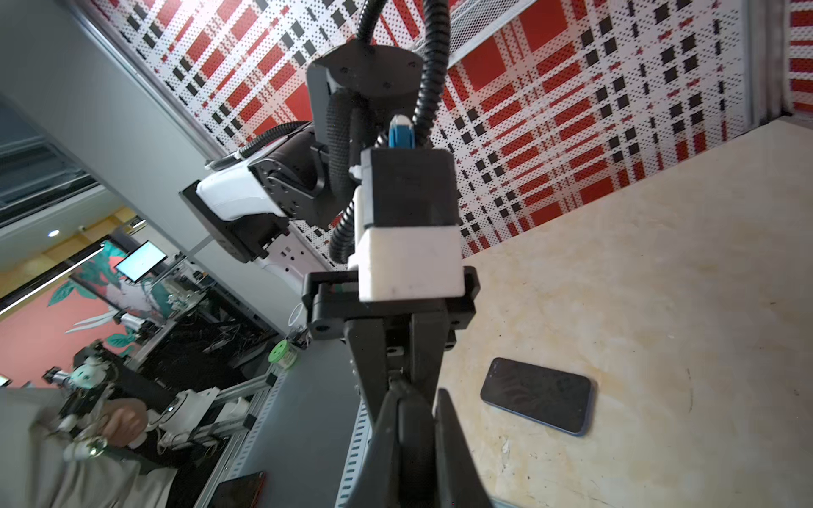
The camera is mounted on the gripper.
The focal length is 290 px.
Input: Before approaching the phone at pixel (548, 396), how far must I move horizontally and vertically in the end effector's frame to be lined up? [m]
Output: Move 0.187 meters to the right and 0.250 meters down.
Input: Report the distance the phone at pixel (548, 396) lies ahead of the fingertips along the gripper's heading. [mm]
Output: 194 millimeters ahead.
